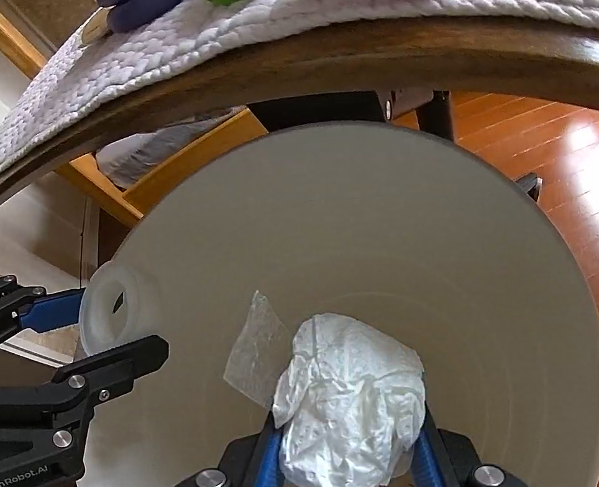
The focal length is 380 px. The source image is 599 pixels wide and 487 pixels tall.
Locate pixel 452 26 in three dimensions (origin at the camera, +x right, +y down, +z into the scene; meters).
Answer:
(0.038, -0.060, 0.085)

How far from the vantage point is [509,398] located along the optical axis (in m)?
0.13

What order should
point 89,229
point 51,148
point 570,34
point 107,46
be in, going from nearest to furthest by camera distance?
point 570,34 < point 51,148 < point 107,46 < point 89,229

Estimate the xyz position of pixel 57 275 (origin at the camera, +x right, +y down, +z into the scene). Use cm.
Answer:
(-97.8, 7.9, 132.0)

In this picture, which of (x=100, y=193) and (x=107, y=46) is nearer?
(x=107, y=46)

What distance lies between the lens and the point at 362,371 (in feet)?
0.30

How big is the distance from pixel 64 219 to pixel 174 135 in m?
0.85

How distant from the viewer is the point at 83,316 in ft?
0.56

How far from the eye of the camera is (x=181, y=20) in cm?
15.7

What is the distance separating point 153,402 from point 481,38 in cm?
25.8

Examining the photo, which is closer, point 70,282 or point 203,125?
point 203,125

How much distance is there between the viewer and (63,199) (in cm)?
153.8

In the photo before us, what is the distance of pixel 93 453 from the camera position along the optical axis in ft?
0.60

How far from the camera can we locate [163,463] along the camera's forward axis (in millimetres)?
214

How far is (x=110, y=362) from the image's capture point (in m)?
0.14

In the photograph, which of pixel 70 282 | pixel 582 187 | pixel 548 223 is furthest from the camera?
pixel 70 282

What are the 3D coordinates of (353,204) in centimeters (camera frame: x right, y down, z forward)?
(2.7, -2.0, 19.2)

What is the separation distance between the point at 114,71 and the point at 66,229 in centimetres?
162.4

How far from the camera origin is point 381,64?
3.68 inches

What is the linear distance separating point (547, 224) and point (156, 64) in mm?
168

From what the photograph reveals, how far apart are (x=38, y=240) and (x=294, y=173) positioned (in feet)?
4.97

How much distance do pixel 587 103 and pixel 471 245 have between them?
8.8 cm
